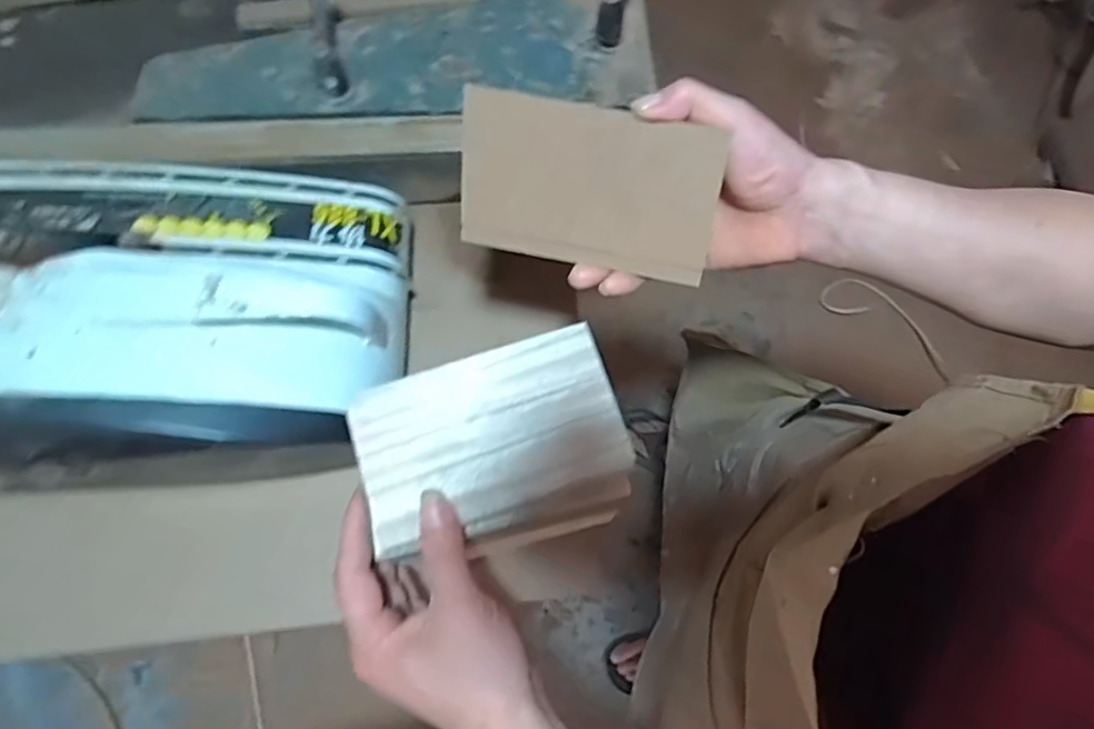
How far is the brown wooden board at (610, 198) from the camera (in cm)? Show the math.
Opposite edges: (461, 158), (718, 207)
Physical size ~ 15.7 cm
Size in the image = sqrt((718 - 461)**2 + (207 - 158)**2) = 262 px
Focal length ~ 640 px
Distance from the camera = focal length * physical size / size in the image = 640 * 15.7 / 262 = 38.4 cm
